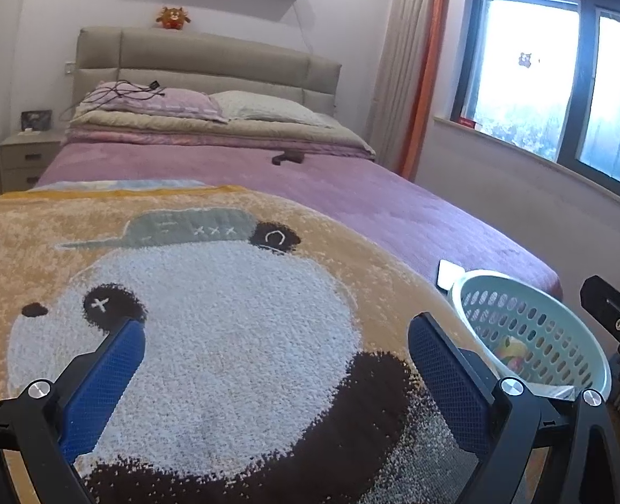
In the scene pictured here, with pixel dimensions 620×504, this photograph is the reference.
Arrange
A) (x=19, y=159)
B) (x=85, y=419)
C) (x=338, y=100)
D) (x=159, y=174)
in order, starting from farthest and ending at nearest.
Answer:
1. (x=338, y=100)
2. (x=19, y=159)
3. (x=159, y=174)
4. (x=85, y=419)

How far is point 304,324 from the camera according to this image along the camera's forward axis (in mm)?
244

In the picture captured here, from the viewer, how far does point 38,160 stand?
1.389 metres

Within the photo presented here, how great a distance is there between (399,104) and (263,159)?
1.501m

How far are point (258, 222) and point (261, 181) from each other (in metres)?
0.811

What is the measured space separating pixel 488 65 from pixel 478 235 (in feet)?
5.170

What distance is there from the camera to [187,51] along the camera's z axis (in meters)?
1.690

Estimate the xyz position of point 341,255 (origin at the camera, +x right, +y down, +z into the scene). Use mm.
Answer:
(33, 3, 341)

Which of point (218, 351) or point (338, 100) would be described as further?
point (338, 100)

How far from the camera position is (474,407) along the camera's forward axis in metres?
0.069

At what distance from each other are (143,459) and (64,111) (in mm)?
2372

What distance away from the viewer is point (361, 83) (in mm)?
2558

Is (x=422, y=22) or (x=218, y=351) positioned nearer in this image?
(x=218, y=351)

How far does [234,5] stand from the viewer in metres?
1.792

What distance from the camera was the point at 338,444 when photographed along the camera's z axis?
161 mm

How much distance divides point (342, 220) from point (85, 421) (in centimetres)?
93.4

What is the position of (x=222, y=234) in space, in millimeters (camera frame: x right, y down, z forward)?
(-87, -17, 324)

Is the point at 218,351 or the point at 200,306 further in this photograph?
the point at 200,306

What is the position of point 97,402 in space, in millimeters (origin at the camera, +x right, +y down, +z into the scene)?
(-55, 41, 68)

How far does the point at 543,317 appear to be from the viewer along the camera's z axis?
1.381 feet

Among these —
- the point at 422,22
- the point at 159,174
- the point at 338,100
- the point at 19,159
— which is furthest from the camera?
the point at 338,100

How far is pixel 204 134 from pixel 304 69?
3.734 ft

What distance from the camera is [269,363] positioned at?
205 mm
